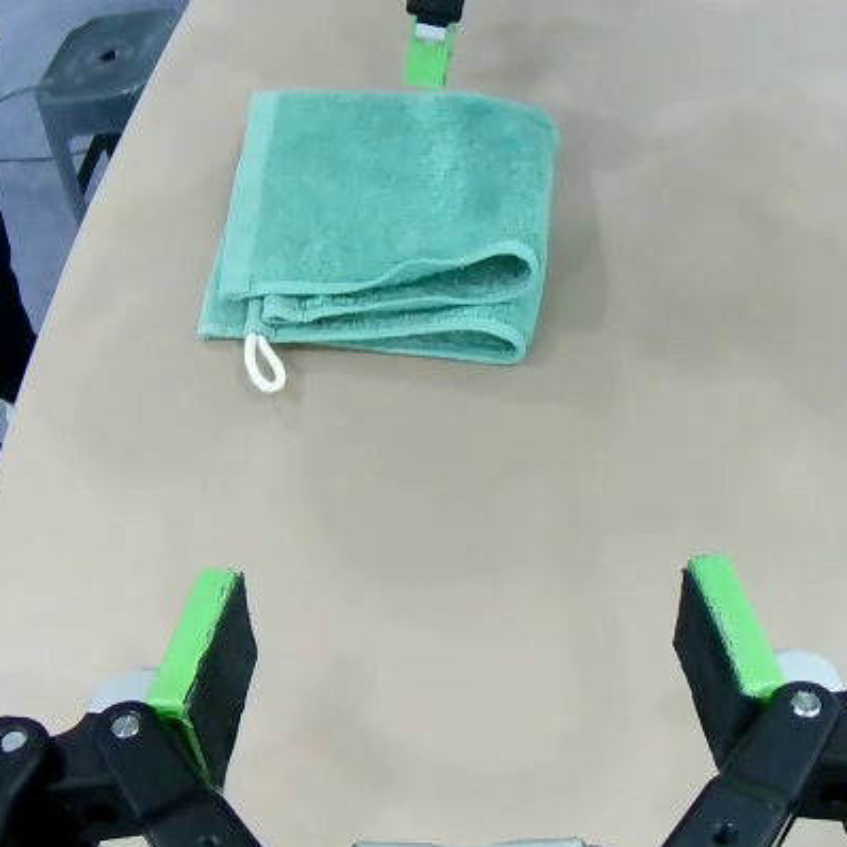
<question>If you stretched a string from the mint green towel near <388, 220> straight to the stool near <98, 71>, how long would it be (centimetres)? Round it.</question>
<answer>111 centimetres</answer>
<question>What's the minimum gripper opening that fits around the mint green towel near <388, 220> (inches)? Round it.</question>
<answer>7 inches</answer>
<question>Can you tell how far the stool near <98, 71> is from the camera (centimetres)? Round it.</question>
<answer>122 centimetres</answer>
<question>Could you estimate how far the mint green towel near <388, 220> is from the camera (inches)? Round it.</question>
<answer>17 inches</answer>
